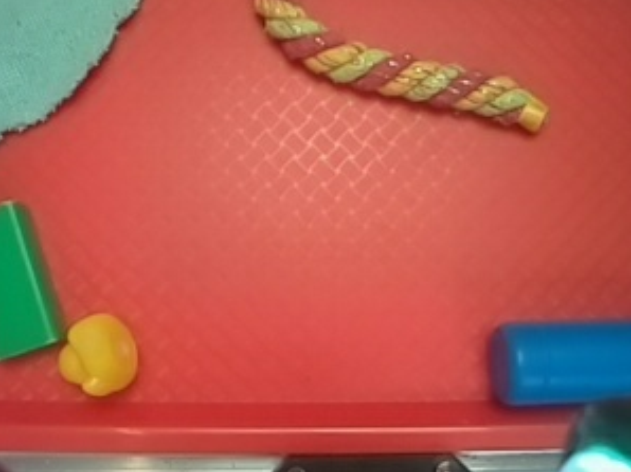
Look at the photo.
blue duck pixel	Not in frame.
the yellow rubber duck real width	3 centimeters.
